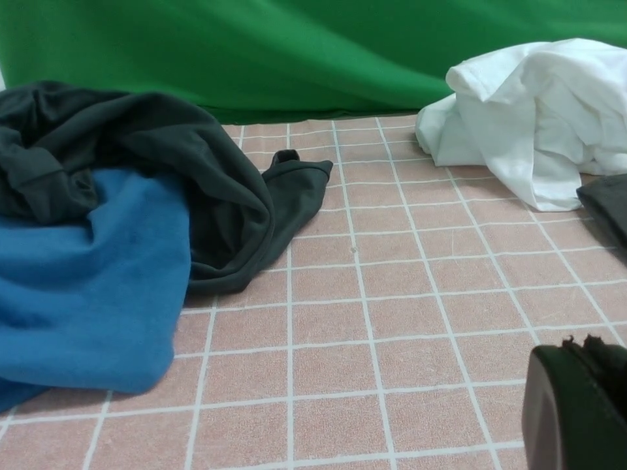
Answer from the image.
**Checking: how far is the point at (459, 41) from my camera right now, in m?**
Roughly 0.607 m from the viewpoint.

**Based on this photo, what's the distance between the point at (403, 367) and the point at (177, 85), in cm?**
I'd say 42.7 cm.

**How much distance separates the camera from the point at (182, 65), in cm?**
Estimated at 61.7 cm.

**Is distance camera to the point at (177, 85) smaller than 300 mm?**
no

